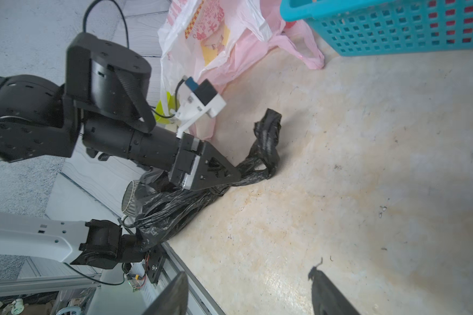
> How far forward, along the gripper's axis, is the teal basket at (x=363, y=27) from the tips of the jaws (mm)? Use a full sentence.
Projected onto the approach axis, the distance from the fingertips to the teal basket at (x=363, y=27) comes to 160 mm.
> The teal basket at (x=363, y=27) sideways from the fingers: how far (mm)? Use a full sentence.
The side-to-side move that centers the gripper on the teal basket at (x=363, y=27) is 110 mm right.
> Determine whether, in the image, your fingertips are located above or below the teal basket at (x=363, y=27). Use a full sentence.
In the image, the fingertips are below the teal basket at (x=363, y=27).
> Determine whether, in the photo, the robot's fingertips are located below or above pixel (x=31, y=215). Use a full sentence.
The robot's fingertips appear below pixel (x=31, y=215) in the photo.
